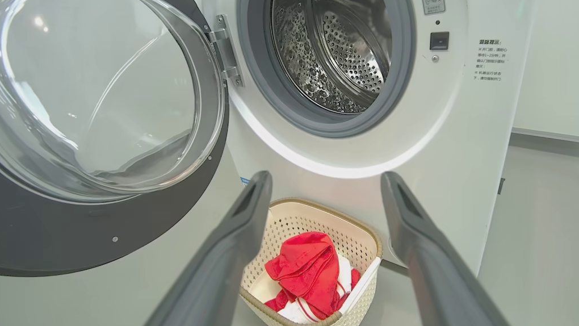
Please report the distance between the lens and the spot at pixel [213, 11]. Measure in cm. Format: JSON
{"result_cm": 55.7}

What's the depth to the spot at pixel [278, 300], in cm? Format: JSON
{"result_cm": 54.3}

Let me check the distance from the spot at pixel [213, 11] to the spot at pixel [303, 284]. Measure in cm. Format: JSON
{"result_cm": 54.9}

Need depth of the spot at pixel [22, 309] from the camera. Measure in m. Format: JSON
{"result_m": 0.741}

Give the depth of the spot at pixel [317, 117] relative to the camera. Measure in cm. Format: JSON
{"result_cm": 54.4}

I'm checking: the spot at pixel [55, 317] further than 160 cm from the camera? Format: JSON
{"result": false}

